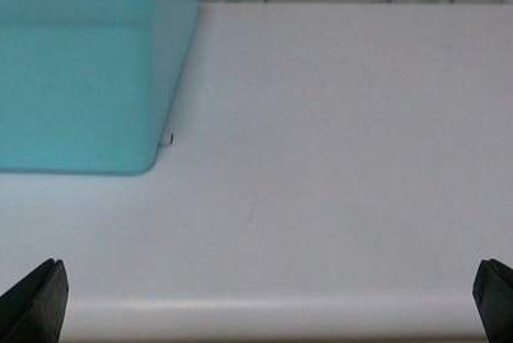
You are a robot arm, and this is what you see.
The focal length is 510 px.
Input: How far should the hand move laterally to line up with the teal box @ [3, 73]? No need to be exact.
Output: My estimate is 13 centimeters left.
Input: Forward gap along the tool axis between gripper tips and the teal box @ [3, 73]? No need to be exact.
Output: The teal box @ [3, 73] is 19 centimeters ahead.
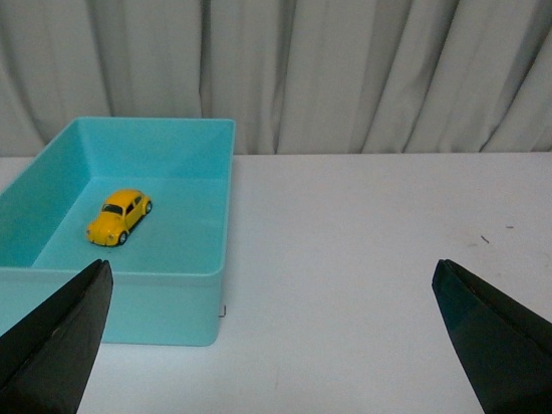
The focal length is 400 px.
Input: How far should the hand move laterally to line up with the box @ [172, 309]? No need to be exact.
Output: My estimate is 6 centimeters left.
Input: Forward gap along the tool axis between gripper tips and the box @ [172, 309]? No need to be exact.
Output: The box @ [172, 309] is 16 centimeters ahead.
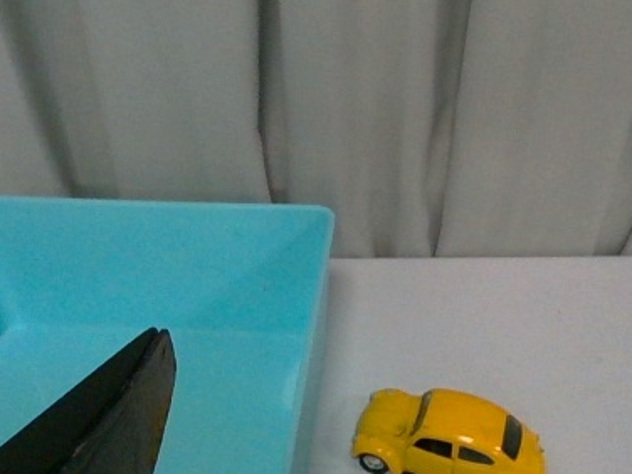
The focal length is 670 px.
Input: How far should the hand move laterally to line up with the toy @ [449, 444]? No need to be exact.
Output: My estimate is 3 centimeters right.
Input: Forward gap along the tool axis between gripper tips and the toy @ [449, 444]? No need to be exact.
Output: The toy @ [449, 444] is 16 centimeters ahead.
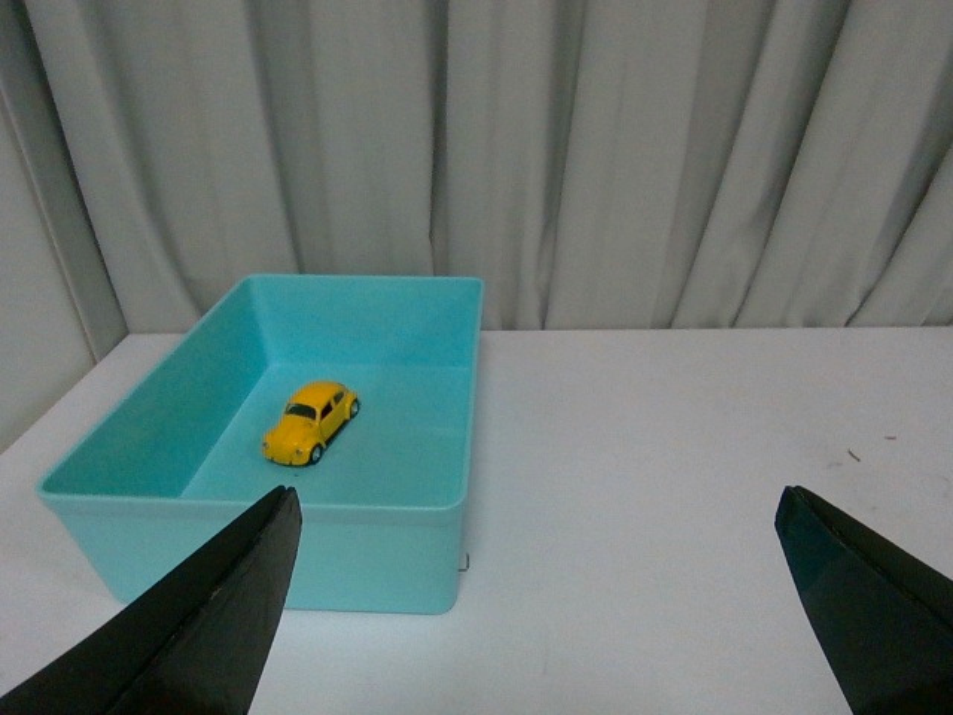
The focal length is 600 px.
Input: How far should the hand move laterally to line up with the yellow beetle toy @ [310, 422]? No need to be exact.
Output: My estimate is 14 centimeters left.
Input: Forward gap along the tool axis between gripper tips and the yellow beetle toy @ [310, 422]? No need to be exact.
Output: The yellow beetle toy @ [310, 422] is 31 centimeters ahead.
